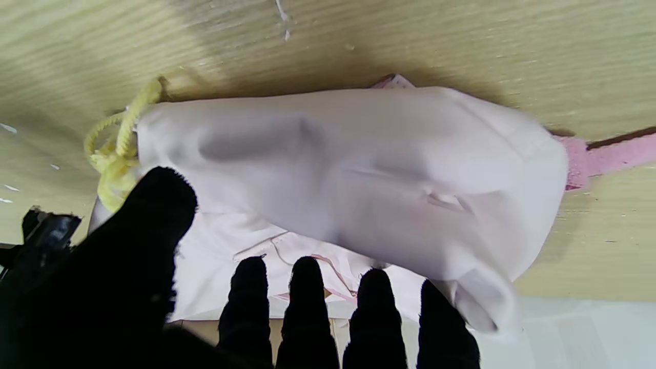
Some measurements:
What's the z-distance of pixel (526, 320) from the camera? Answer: Approximately 45.2 cm
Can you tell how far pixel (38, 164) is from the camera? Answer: Approximately 27.5 cm
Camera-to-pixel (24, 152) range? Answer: Approximately 25.6 cm
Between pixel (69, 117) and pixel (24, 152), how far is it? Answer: Approximately 11.1 cm
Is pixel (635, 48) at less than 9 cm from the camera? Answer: No
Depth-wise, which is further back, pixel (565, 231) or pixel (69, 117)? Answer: Pixel (565, 231)
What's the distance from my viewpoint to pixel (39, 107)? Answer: Approximately 19.5 cm
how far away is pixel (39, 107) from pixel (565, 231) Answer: Approximately 44.0 cm
